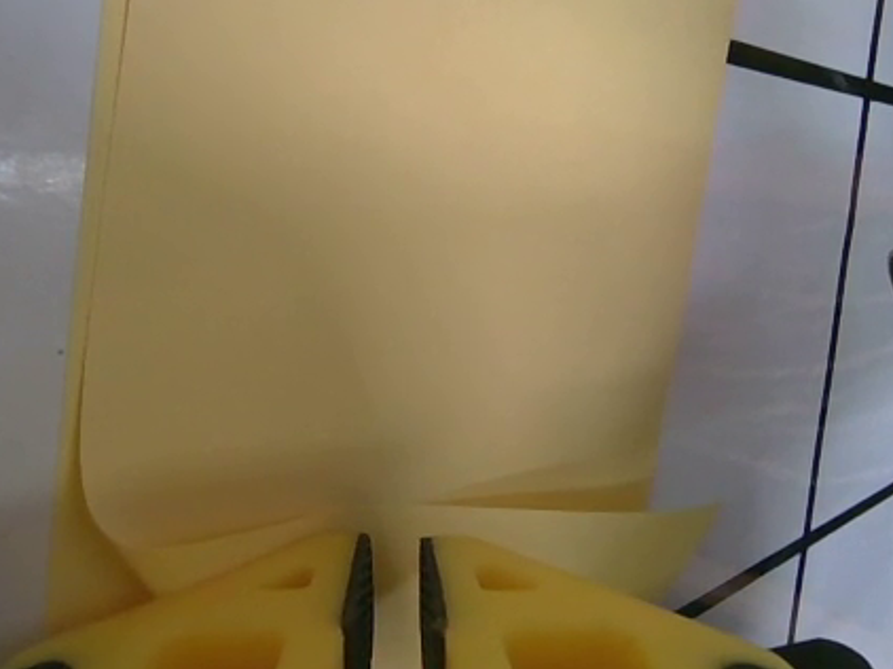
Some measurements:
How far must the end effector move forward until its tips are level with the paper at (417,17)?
2.4 cm

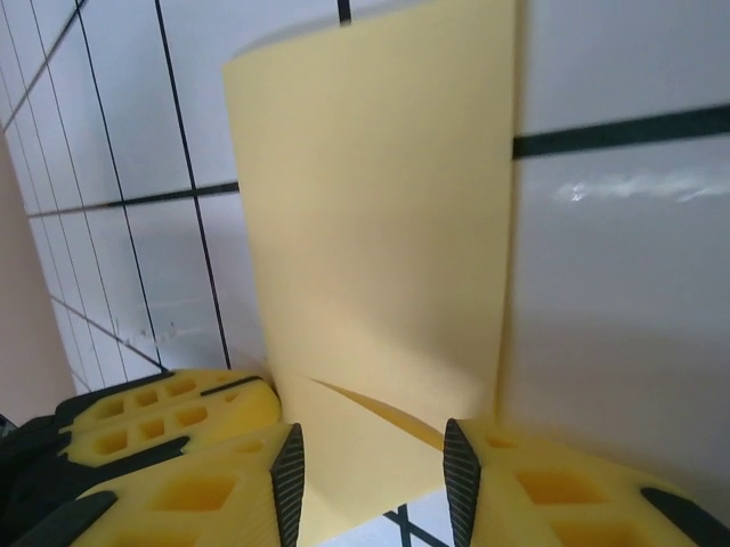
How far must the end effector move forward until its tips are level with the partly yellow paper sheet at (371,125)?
3.9 cm

